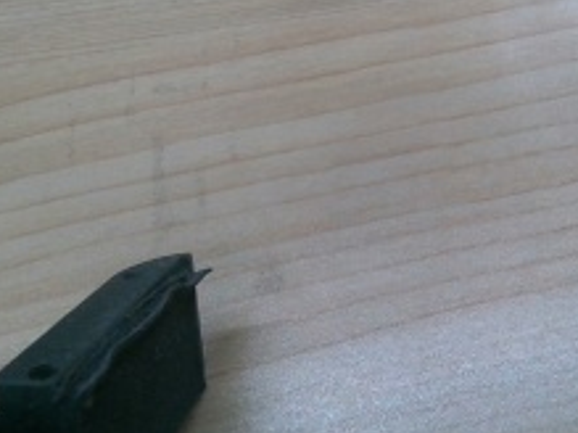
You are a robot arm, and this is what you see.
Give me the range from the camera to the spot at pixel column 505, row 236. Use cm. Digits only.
11.1
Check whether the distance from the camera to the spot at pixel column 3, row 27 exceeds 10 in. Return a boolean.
False
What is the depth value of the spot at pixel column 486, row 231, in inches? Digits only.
4.4
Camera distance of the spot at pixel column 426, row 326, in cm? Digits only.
10.5
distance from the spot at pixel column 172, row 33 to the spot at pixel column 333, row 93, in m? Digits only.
0.045
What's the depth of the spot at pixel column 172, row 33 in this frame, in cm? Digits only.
15.0
